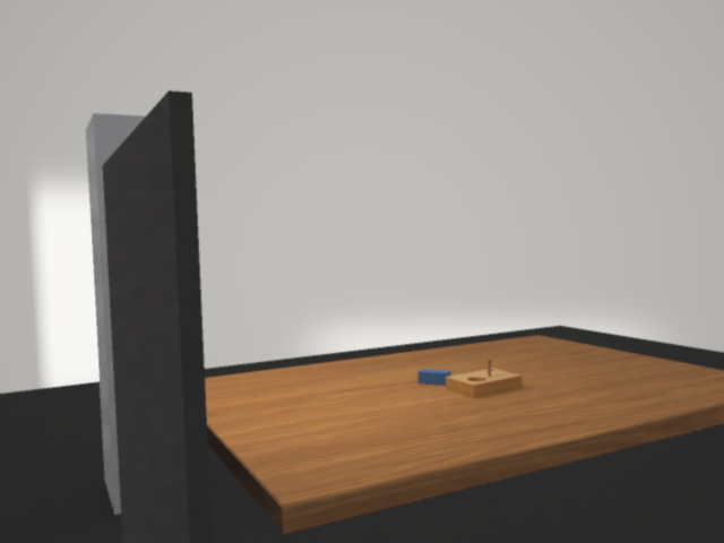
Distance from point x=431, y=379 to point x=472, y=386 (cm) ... 10.8
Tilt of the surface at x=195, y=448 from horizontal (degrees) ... 90
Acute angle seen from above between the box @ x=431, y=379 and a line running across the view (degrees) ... 23
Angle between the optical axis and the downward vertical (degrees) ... 86
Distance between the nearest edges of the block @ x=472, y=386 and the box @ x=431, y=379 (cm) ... 1.8
